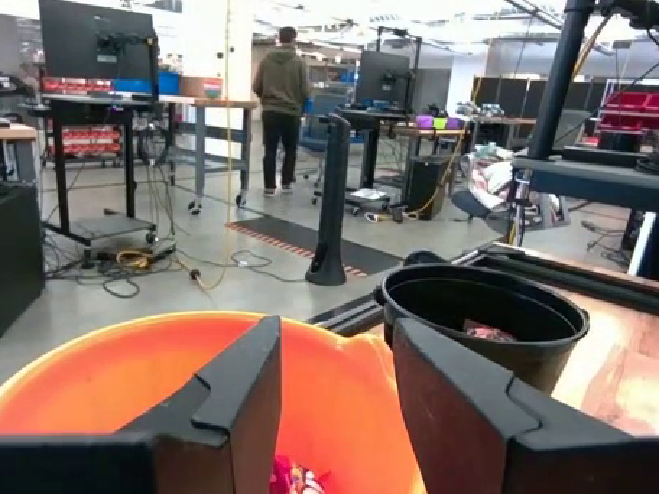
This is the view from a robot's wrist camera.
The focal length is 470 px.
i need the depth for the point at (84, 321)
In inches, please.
87.1 inches.
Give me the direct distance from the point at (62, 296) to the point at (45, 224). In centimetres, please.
99.2 centimetres.
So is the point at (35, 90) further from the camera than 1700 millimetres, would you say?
Yes.
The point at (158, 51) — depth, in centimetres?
318.9 centimetres.
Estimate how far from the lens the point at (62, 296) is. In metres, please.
2.427 metres.
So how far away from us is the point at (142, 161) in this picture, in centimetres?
407.4 centimetres.
